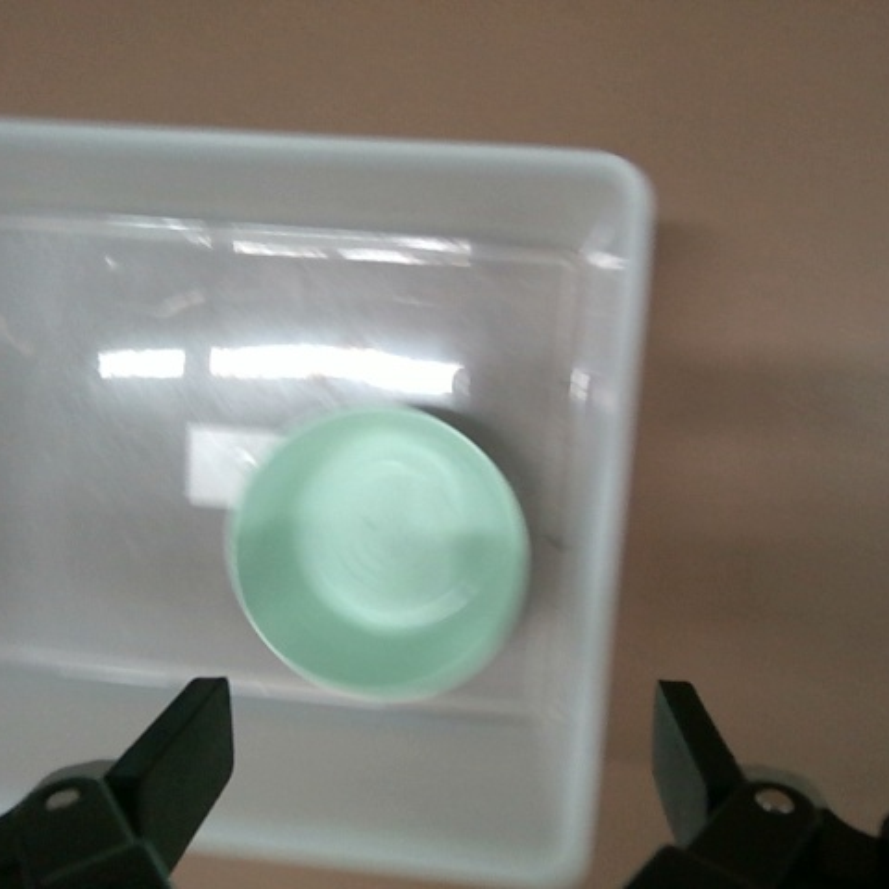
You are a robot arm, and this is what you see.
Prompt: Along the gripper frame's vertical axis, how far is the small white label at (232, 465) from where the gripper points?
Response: 0.042 m up

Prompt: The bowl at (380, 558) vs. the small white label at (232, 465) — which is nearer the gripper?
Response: the bowl

